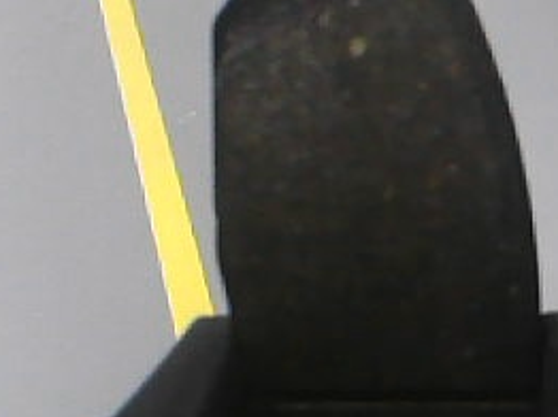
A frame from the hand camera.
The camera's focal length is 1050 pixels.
More than 30 inches between the camera and the spot at (148,296)? (yes/no)
=> yes
What distance separates the spot at (403,262) from the camera?
=> 4.5 inches
For this image, determine the depth of the spot at (148,252).
=> 60.8 inches
I'm trying to figure out if the spot at (320,252) or the spot at (199,73) is closer to the camera. Which?
=> the spot at (320,252)
